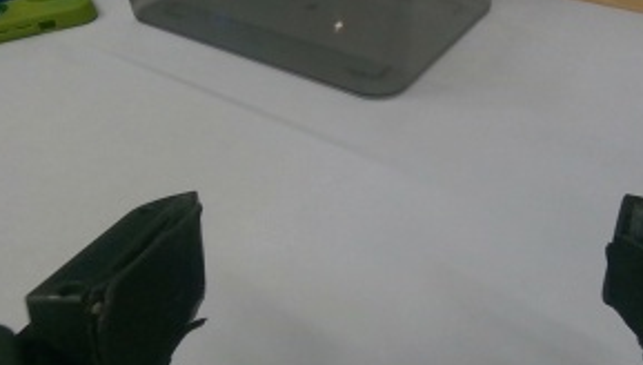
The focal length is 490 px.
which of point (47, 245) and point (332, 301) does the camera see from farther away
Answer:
Point (47, 245).
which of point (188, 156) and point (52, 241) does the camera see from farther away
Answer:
Point (188, 156).
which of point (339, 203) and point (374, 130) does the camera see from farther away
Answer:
Point (374, 130).
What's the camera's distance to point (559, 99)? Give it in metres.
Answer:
0.263 m.
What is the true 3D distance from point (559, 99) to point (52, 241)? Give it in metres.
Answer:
0.261 m.
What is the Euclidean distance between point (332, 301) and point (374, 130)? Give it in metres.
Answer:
0.105 m.
